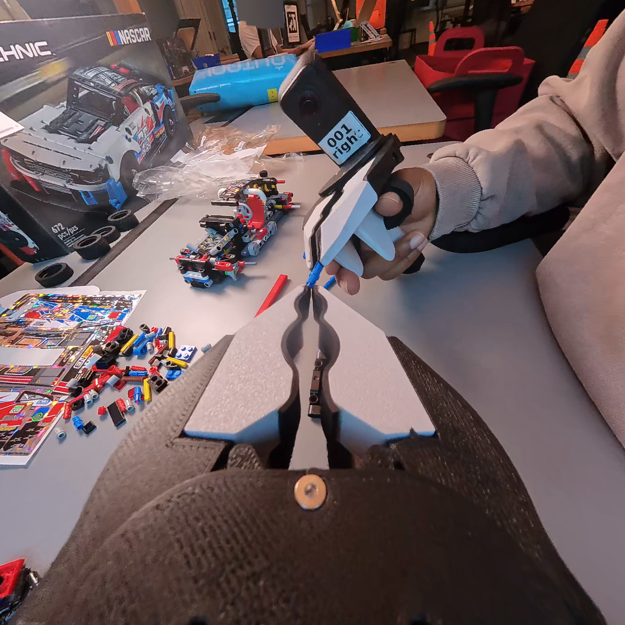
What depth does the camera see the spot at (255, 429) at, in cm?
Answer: 6.6 cm, roughly.
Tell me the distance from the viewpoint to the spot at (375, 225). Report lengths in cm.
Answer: Estimated at 18.8 cm.
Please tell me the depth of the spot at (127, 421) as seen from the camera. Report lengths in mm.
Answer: 222 mm.
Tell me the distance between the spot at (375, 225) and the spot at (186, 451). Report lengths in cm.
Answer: I'd say 17.5 cm.
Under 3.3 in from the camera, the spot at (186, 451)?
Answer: yes
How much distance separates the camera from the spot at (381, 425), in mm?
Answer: Looks like 66 mm.
